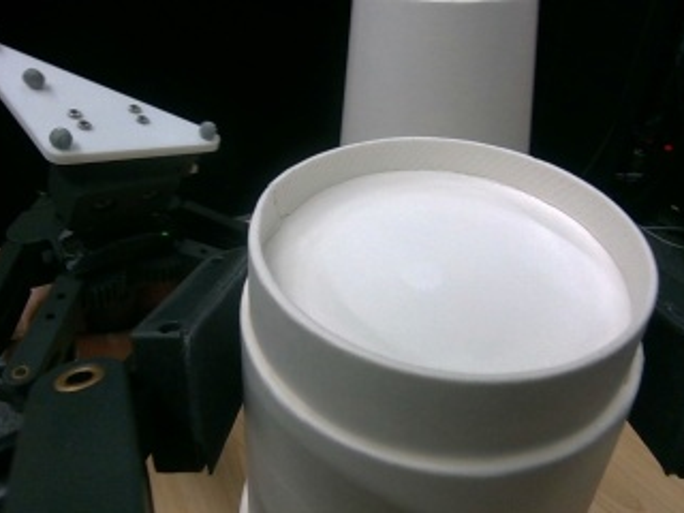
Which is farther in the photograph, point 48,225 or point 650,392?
point 48,225

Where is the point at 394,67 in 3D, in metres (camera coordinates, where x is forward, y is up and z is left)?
(0.156, 0.064, -0.018)

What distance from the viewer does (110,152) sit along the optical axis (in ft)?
0.583

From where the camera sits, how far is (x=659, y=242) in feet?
5.936

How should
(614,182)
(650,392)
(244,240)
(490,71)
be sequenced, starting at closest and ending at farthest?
1. (650,392)
2. (490,71)
3. (244,240)
4. (614,182)

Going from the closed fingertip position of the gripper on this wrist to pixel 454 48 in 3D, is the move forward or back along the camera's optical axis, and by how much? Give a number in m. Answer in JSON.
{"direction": "forward", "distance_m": 0.037}

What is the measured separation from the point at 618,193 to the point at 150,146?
6.340 ft

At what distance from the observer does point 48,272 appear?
20.5cm

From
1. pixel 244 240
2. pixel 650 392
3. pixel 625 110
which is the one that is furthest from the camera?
pixel 625 110

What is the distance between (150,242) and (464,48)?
6.15 inches

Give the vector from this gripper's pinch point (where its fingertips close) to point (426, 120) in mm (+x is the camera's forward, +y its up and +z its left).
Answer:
(46, 53, -12)

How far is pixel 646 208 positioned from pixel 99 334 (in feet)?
6.905

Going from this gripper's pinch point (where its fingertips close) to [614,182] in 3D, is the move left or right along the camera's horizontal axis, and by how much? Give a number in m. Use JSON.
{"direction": "right", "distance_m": 0.987}

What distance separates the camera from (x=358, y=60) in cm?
16.7

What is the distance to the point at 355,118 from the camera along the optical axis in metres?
0.172

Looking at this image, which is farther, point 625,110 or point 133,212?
point 625,110

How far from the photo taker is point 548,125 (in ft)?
4.888

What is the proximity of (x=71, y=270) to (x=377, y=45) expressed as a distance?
15.0cm

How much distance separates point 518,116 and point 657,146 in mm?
2020

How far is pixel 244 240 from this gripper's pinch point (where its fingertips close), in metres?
0.135

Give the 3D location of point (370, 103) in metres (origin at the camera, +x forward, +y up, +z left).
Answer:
(0.165, 0.054, -0.010)

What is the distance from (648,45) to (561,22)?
25.3 centimetres

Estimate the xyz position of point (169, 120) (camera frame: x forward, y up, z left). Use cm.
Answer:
(19.6, 5.6, 7.0)

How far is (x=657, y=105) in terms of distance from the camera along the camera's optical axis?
1703mm

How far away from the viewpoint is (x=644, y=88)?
4.300ft

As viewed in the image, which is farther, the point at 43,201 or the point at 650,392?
the point at 43,201

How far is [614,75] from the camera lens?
4.196ft
